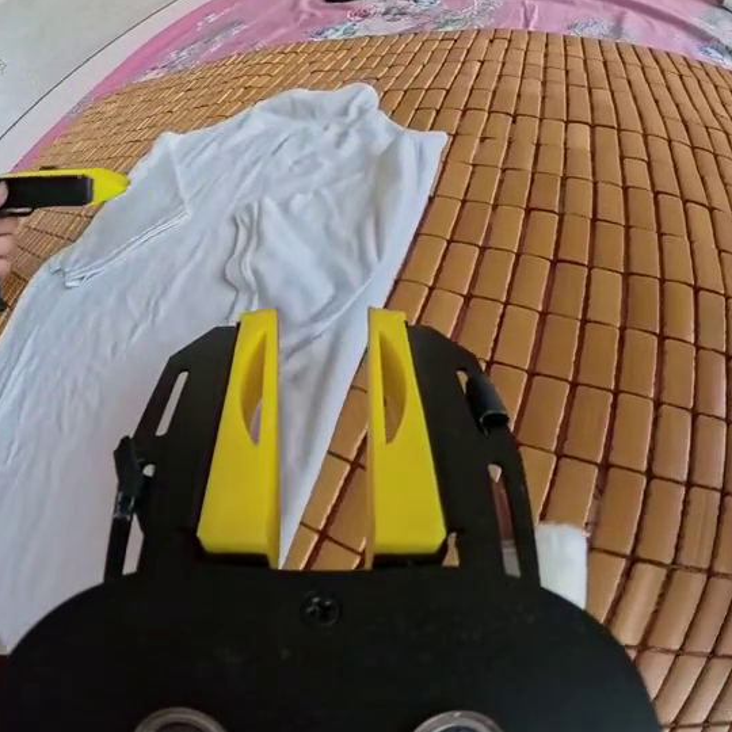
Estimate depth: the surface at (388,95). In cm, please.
It's 35.9 centimetres away.
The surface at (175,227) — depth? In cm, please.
33.6 centimetres.
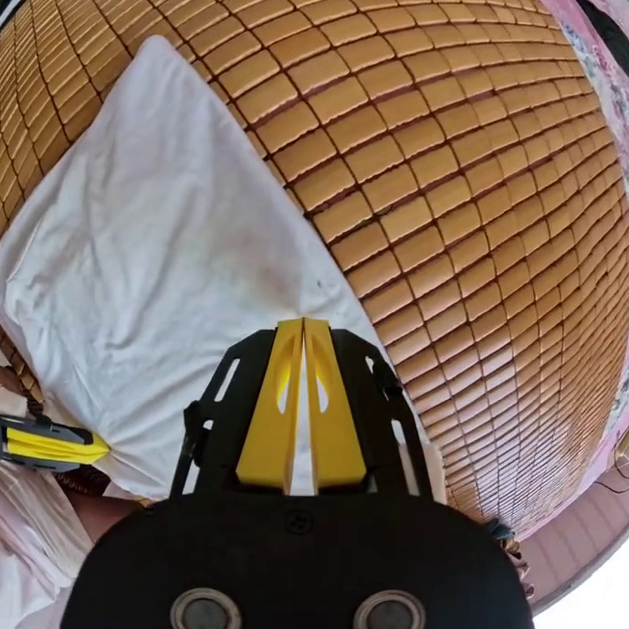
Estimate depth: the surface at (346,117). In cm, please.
It's 13.7 centimetres away.
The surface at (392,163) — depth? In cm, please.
15.0 centimetres.
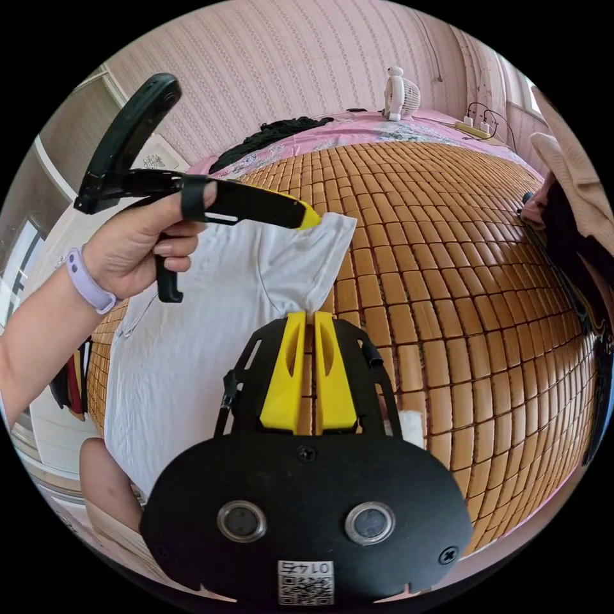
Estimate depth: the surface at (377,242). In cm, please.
It's 20.9 centimetres away.
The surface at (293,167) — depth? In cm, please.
38.4 centimetres.
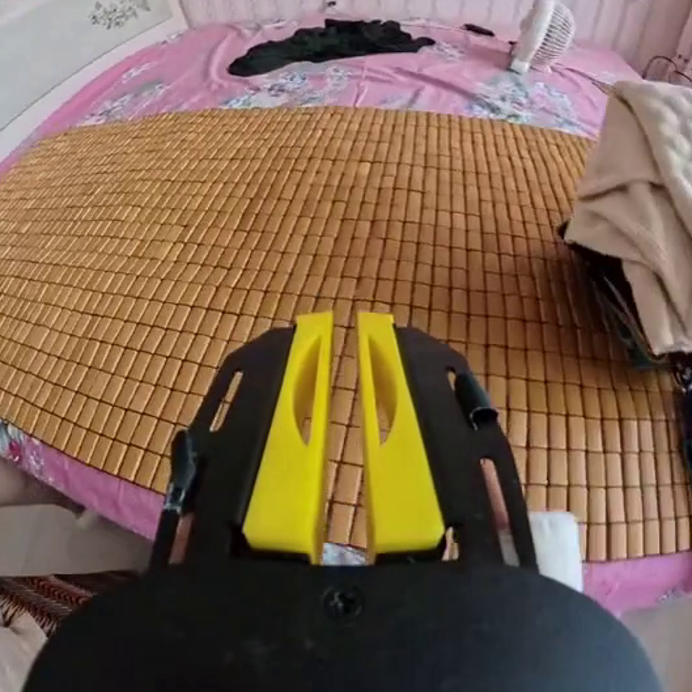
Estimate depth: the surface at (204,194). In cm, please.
It's 63.2 centimetres away.
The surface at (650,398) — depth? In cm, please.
38.2 centimetres.
